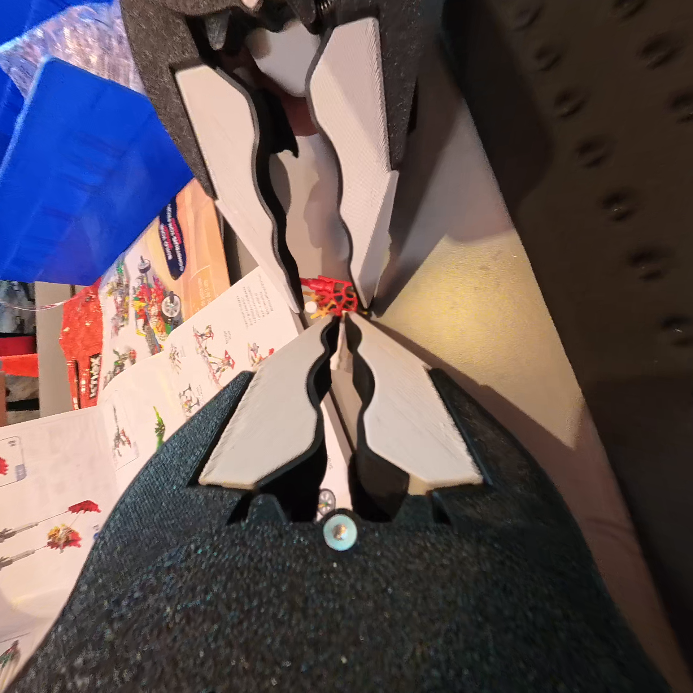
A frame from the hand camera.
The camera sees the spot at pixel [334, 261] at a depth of 7 inches.
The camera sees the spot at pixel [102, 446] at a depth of 12 inches.
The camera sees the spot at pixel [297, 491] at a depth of 3 inches.
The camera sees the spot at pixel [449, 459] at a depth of 3 inches.
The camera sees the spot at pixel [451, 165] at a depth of 6 inches.
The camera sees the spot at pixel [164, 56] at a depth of 4 inches.
